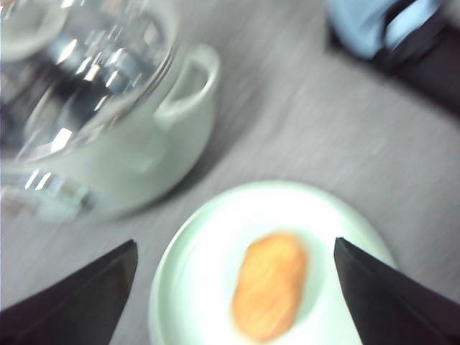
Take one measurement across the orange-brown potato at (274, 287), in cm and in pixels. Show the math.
Real size ≈ 4.7 cm
Endpoints: (239, 278), (301, 294)
Apparent size = √((301 - 239)² + (294 - 278)²) = 64 px
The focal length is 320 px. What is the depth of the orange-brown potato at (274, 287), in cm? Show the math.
Distance = focal length × real size / apparent size = 320 × 4.7 / 64 = 23.5 cm
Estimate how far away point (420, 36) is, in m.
0.38
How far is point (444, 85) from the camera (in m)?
0.35
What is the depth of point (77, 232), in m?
0.36
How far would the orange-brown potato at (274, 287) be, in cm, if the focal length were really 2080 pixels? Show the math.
Distance = focal length × real size / apparent size = 2080 × 4.7 / 64 = 152.8 cm
